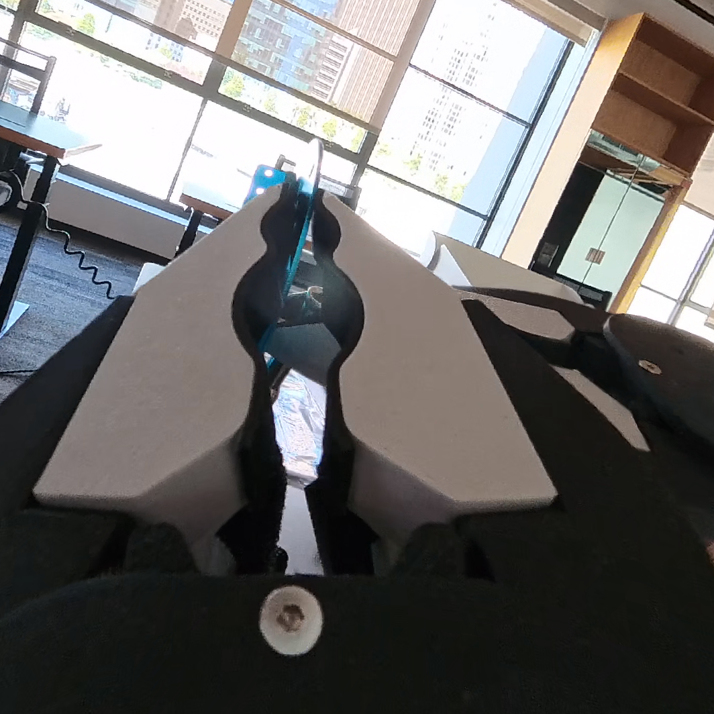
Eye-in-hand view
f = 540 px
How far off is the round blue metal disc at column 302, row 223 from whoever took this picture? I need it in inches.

About 5.0 inches from the camera.

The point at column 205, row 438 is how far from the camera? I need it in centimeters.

7.3 centimeters or so.

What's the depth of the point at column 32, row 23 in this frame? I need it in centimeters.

Depth: 286.5 centimeters.

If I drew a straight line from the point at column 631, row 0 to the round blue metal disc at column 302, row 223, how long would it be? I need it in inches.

I get 184.3 inches.

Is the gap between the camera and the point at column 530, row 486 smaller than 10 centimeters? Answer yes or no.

yes

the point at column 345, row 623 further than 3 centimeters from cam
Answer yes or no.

yes

